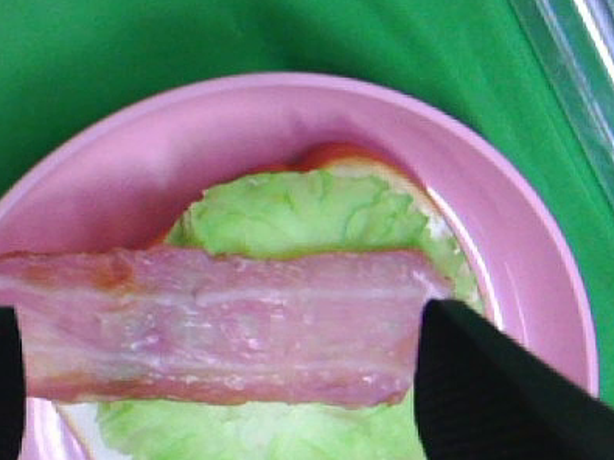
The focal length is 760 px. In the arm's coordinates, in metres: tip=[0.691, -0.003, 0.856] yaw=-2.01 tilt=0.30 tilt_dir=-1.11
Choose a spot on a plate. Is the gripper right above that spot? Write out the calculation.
Plate: pixel (118, 182)
Going straight down, the gripper lands at: (137, 207)
Error right in the picture ≈ -0.006 m
Error up in the picture ≈ 0.008 m
Picture right, in the arm's axes = (cos(yaw), sin(yaw)) = (cos(-2.01), sin(-2.01)) = (-0.425, -0.905)
Picture up, in the arm's axes = (-sin(yaw), cos(yaw)) = (0.905, -0.425)
Move = error right · picture right + error up · picture up = -0.006 · (-0.425, -0.905) + 0.008 · (0.905, -0.425) = (0.010, 0.002) m
Target = tip + move = (0.691, -0.003) + (0.010, 0.002) = (0.701, -0.001) m
Distance to move = √(0.010² + 0.002²) = 0.010 m
Lined up (within 0.02 m)? 0.010 < 0.02, so yes
